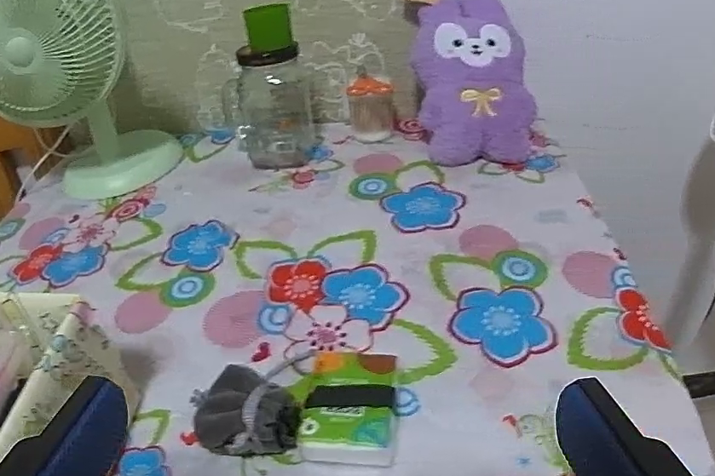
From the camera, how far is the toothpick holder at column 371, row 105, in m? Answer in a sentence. The estimated depth of the toothpick holder at column 371, row 105 from the camera is 0.622 m.
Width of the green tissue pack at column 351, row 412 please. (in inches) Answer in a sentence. Measured across, the green tissue pack at column 351, row 412 comes to 2.1 in.
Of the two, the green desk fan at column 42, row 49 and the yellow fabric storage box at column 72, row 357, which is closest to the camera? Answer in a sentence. From the camera's viewpoint, the closer of the green desk fan at column 42, row 49 and the yellow fabric storage box at column 72, row 357 is the yellow fabric storage box.
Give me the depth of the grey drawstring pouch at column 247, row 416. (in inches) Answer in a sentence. From where the picture was taken, the grey drawstring pouch at column 247, row 416 is about 11.0 in away.
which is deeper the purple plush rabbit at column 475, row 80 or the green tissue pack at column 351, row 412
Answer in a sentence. Of the purple plush rabbit at column 475, row 80 and the green tissue pack at column 351, row 412, the camera is farther from the purple plush rabbit.
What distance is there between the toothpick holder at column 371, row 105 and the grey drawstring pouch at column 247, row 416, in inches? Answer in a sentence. As the crow flies, the toothpick holder at column 371, row 105 to the grey drawstring pouch at column 247, row 416 is 17.3 in.
